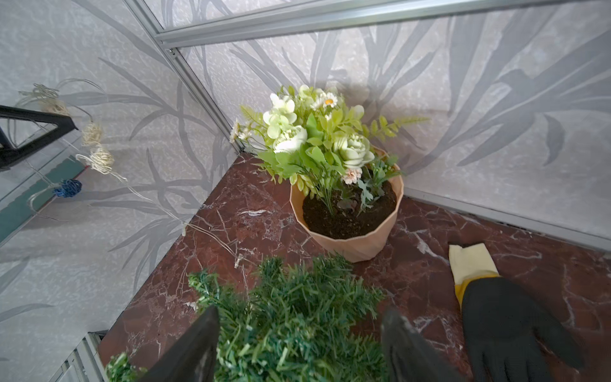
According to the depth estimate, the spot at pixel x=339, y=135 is 28.9 cm from the camera.
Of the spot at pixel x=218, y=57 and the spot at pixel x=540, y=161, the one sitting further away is the spot at pixel x=218, y=57.
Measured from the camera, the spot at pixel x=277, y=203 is 65.3 cm away.
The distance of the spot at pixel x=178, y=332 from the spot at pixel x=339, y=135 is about 59.8 cm.
